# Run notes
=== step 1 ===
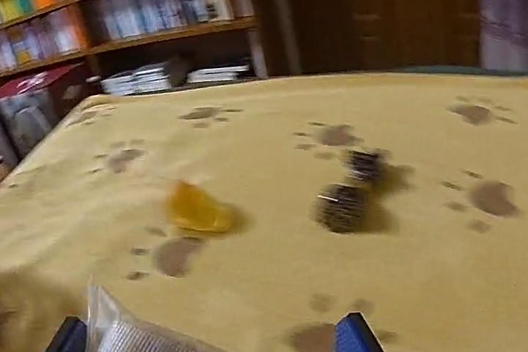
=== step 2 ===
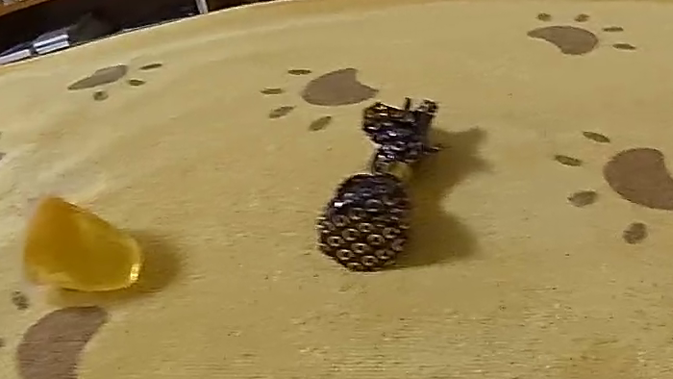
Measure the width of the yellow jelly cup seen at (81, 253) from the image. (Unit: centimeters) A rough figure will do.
3 centimetres
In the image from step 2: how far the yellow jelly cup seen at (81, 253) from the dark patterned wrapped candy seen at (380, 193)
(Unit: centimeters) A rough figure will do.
12 centimetres
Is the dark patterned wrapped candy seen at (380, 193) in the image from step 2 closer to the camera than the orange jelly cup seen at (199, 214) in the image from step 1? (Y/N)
Y
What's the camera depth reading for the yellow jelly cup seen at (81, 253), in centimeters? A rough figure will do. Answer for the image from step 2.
22 centimetres
